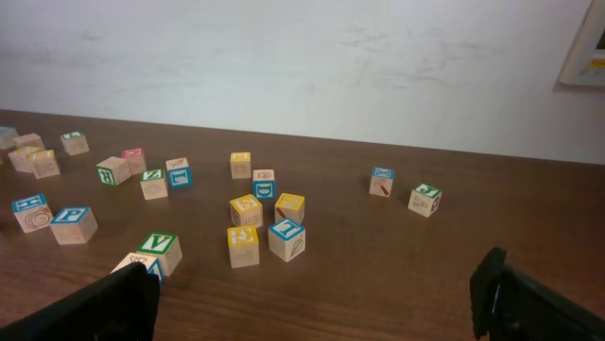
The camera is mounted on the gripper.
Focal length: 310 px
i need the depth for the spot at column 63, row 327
about 2.4 in

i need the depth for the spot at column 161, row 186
about 16.8 in

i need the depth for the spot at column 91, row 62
about 25.2 in

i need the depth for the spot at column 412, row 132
about 23.7 in

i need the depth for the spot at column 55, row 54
about 25.4 in

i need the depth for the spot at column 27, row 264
about 12.6 in

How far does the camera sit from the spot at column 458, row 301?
about 11.7 in

